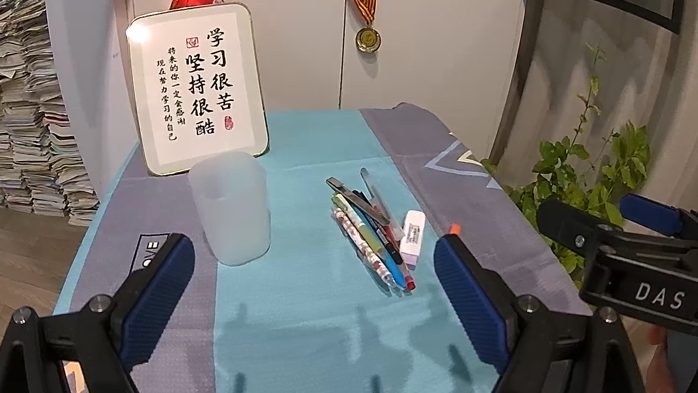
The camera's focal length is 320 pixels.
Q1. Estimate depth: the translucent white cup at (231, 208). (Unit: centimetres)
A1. 26.8 centimetres

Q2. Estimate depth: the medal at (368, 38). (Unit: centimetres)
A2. 72.6 centimetres

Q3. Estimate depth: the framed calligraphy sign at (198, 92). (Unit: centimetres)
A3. 43.5 centimetres

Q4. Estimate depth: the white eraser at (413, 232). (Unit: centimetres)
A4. 33.6 centimetres

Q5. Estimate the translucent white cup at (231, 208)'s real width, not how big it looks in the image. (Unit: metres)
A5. 0.068 metres

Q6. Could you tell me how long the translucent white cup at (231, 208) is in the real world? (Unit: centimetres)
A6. 11.6 centimetres

